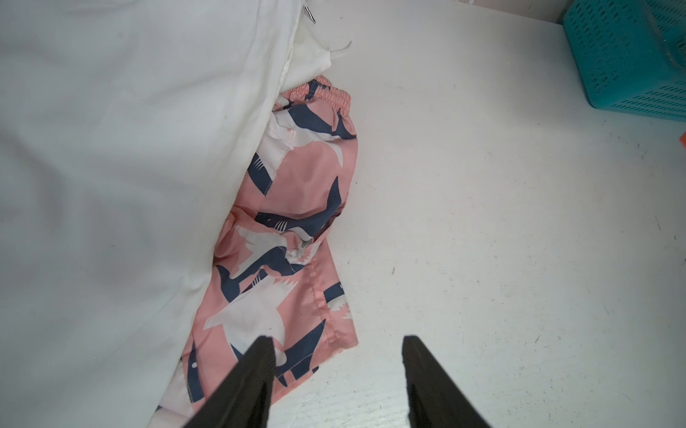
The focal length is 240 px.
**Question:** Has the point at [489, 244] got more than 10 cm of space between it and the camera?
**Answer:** Yes.

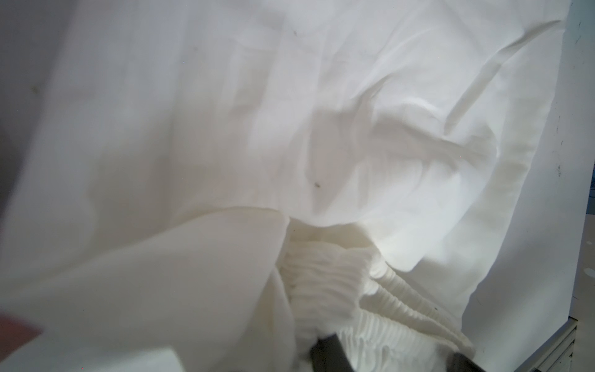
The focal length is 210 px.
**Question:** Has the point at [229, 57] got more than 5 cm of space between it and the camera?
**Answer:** Yes.

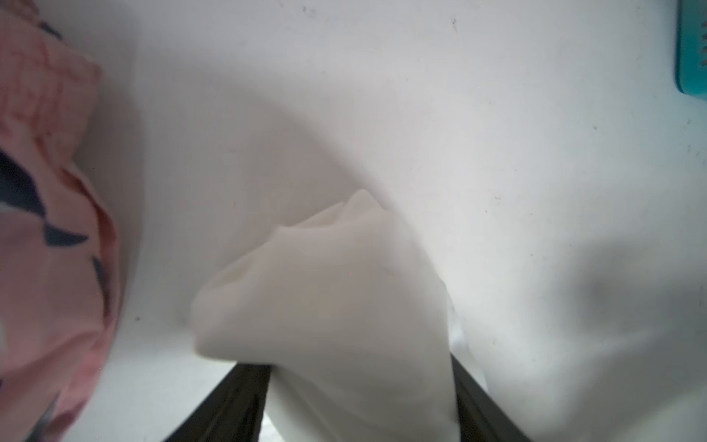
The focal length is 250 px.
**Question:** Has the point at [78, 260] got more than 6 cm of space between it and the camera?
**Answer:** Yes.

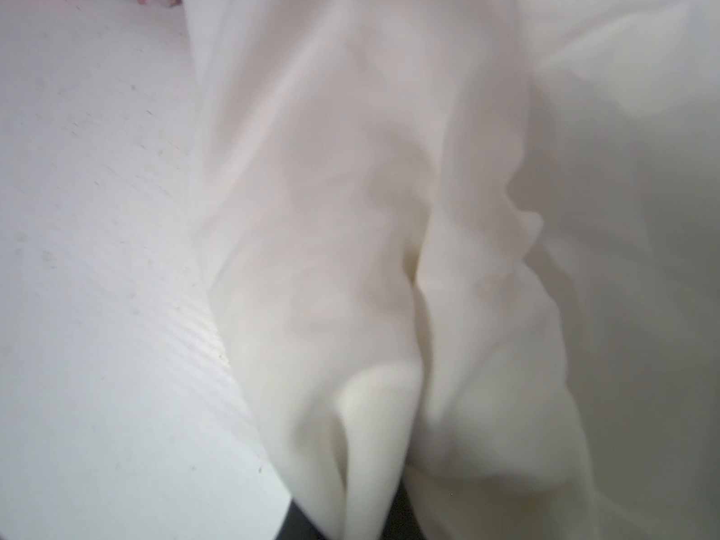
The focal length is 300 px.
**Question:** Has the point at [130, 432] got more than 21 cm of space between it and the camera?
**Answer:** No.

